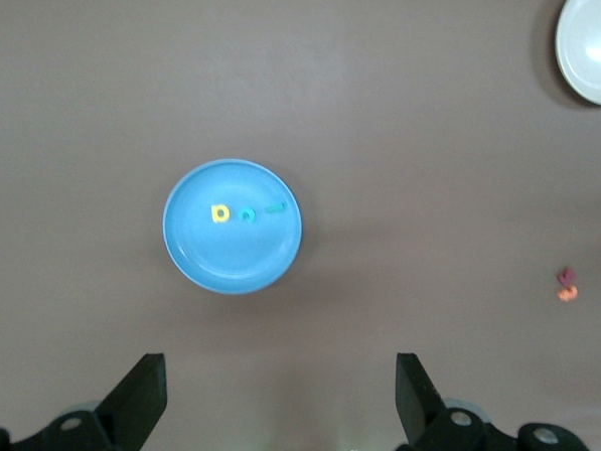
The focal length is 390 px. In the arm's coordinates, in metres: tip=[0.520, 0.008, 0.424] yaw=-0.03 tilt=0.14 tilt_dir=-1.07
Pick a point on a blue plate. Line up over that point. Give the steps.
Blue plate: at (231, 216)
Spot straight below the gripper: (280, 197)
Error right in the image ≈ -0.074 m
Error up in the image ≈ -0.026 m
Image right, in the arm's axes = (cos(yaw), sin(yaw)) = (cos(-0.03), sin(-0.03)) = (1.000, -0.030)
Image up, in the arm's axes = (-sin(yaw), cos(yaw)) = (0.030, 1.000)
Move = error right × image right + error up × image up = -0.074 × (1.000, -0.030) + (-0.026) × (0.030, 1.000) = (-0.075, -0.024) m
Goal = tip + move = (0.520, 0.008) + (-0.075, -0.024) = (0.445, -0.016) m
Length of the move = √((-0.075)² + (-0.024)²) = 0.079 m
Lined up before the move (within 0.02 m)? 0.079 ≥ 0.02, so no
